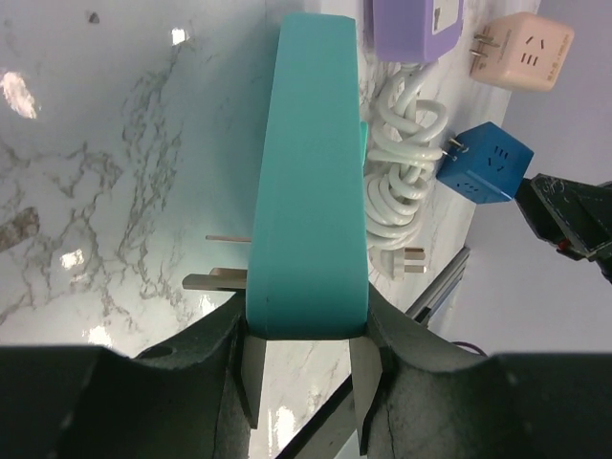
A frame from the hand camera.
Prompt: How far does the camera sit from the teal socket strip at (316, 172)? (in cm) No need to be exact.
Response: 11 cm from the camera.

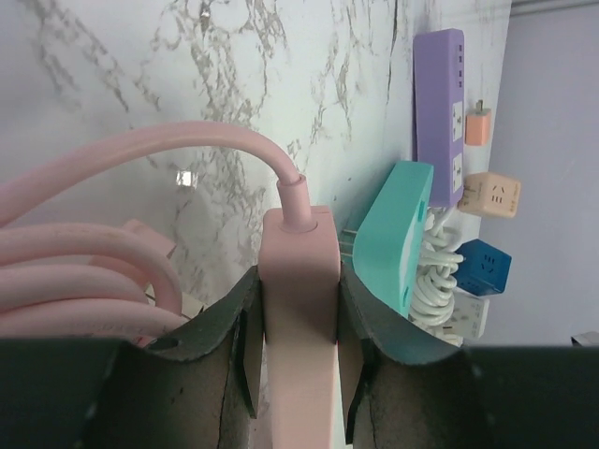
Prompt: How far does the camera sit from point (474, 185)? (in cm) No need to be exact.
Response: 52 cm from the camera.

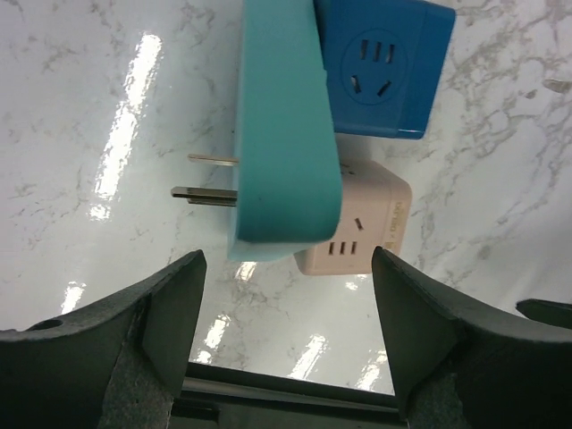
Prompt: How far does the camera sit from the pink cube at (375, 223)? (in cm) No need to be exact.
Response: 19 cm from the camera.

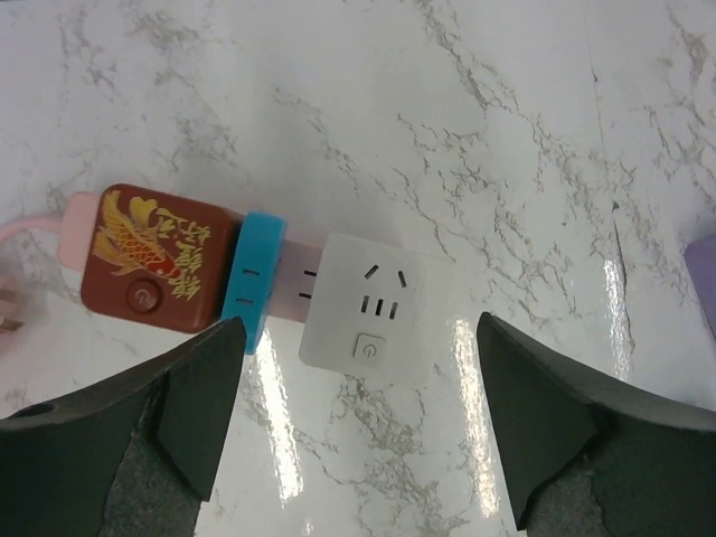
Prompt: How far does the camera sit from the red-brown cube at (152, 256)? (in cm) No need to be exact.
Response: 18 cm from the camera.

